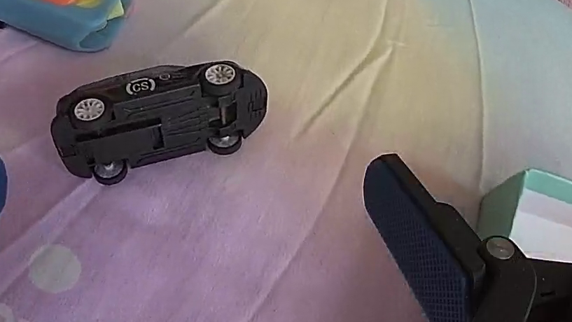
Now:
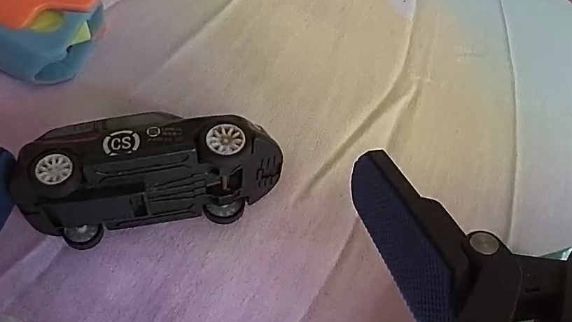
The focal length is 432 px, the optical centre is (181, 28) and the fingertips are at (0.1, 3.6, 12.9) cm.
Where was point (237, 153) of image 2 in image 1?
[228, 83]
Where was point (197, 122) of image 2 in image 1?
[200, 66]
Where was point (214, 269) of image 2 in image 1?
[233, 192]
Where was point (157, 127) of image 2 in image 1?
[168, 73]
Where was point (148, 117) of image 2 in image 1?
[162, 68]
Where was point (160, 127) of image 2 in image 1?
[170, 73]
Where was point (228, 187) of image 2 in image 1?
[226, 120]
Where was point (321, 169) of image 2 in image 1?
[315, 113]
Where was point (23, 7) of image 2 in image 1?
out of view
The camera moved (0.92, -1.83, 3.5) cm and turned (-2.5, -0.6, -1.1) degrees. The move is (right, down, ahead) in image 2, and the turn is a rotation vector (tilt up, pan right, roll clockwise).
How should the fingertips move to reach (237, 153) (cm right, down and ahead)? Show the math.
Same point in image 1: (228, 83)
Lens distortion: small
Without the rotation = (228, 83) rotated by (2.5, 0.6, 1.1) degrees = (231, 65)
Shift in y = 65 - 153 = -88 px
Pixels from centre = 65 - 28 = 37 px
Depth = (focal length * move down - pixels from centre * move ahead) / shift = (432 * (-1.83) - 37 * 3.5) / (-88) = (-790.56 - 129.5) / (-88) = -920.06 / (-88) = 10.5 cm
Right of the camera = (x - centre x) * depth / focal length = (237 - 181) * 10.5 / 432 = 1.4 cm
Down from the camera = (y - centre y) * depth / focal length = (153 - 28) * 10.5 / 432 = 3.0 cm
Offset = (right, down, depth) - fingertips = (1.4, 3.0, 10.5) - (0.1, 3.6, 12.9) = (1.3, -0.6, -2.4) cm
Between the fingers? maybe
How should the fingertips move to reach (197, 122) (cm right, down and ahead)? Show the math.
Same point in image 1: (200, 66)
Lens distortion: small
Without the rotation = (200, 66) rotated by (2.5, 0.6, 1.1) degrees = (204, 47)
Shift in y = 47 - 122 = -75 px
Pixels from centre = 47 - 28 = 19 px
Depth = (focal length * move down - pixels from centre * move ahead) / shift = (432 * (-1.83) - 19 * 3.5) / (-75) = (-790.56 - 66.5) / (-75) = -857.06 / (-75) = 11.4 cm
Right of the camera = (x - centre x) * depth / focal length = (197 - 181) * 11.4 / 432 = 0.4 cm
Down from the camera = (y - centre y) * depth / focal length = (122 - 28) * 11.4 / 432 = 2.5 cm
Offset = (right, down, depth) - fingertips = (0.4, 2.5, 11.4) - (0.1, 3.6, 12.9) = (0.3, -1.1, -1.5) cm
Between the fingers? maybe
